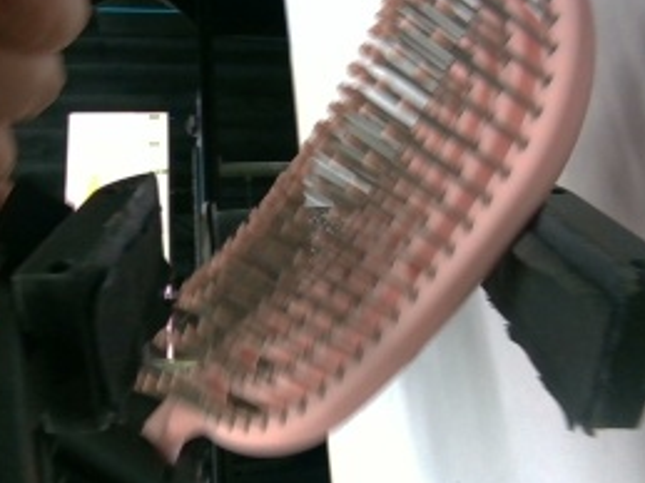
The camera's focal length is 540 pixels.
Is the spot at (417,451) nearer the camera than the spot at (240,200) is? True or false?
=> True
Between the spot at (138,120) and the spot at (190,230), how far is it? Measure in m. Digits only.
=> 0.43
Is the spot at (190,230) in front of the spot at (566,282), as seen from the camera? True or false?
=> False
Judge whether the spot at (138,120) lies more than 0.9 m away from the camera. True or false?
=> True
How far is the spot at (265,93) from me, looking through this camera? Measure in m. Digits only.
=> 2.19
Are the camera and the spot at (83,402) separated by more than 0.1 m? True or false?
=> False
